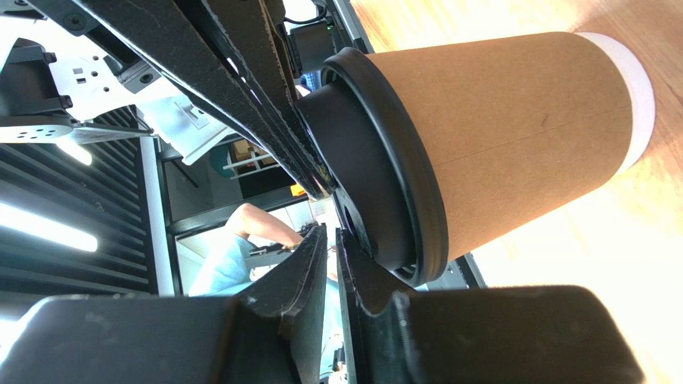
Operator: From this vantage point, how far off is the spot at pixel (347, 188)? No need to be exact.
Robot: Its depth is about 10cm.
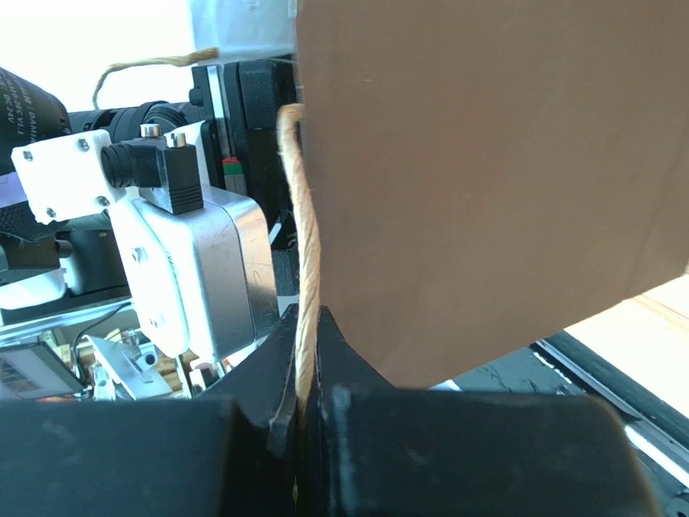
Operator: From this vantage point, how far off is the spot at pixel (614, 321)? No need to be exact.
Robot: Its depth is about 37cm.
